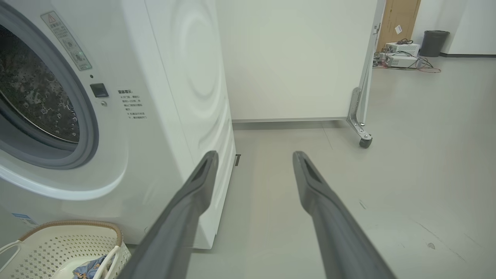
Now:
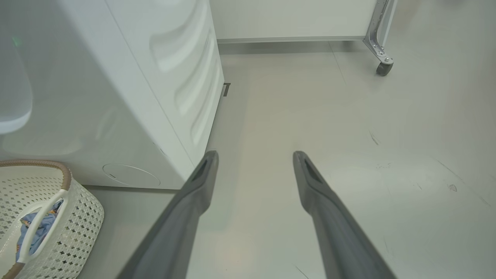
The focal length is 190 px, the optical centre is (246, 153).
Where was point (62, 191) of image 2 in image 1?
[117, 247]
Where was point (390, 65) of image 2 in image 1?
[370, 140]
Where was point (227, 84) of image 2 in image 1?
[238, 155]
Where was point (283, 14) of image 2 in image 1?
[282, 104]
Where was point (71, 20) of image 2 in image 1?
[167, 145]
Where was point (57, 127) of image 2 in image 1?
[127, 199]
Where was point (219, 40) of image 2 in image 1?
[233, 120]
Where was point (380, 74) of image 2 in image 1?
[363, 146]
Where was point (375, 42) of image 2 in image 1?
[355, 121]
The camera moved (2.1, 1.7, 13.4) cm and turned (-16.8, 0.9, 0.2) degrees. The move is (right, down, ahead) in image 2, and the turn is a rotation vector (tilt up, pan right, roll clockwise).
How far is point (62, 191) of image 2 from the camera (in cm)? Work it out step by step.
Same point in image 1: (117, 247)
Lens distortion: too large to triangulate
Estimated depth ≈ 31.2 cm
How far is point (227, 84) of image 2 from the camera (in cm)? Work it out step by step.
Same point in image 1: (238, 155)
Lens distortion: small
Corrected for the turn = (238, 155) rotated by (16.8, -0.9, -0.2) degrees = (235, 98)
Disparity in y = 98 − 84 = 14 px
Pixels from centre = 98 − 153 = -55 px
Depth = (focal length × move down − pixels from centre × move ahead) / disparity = (190 × 1.7 − (-55) × 13.4) / 14 = (323 − (-737)) / 14 = 1060 / 14 = 75.7 cm
